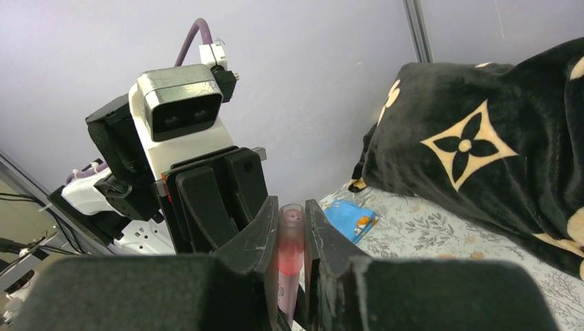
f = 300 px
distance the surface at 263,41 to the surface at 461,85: 44.0 centimetres.
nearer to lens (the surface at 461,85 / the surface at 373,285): The surface at 373,285.
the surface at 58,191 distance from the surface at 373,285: 54.7 centimetres.
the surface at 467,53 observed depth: 74.1 centimetres.
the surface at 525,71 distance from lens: 45.3 centimetres.
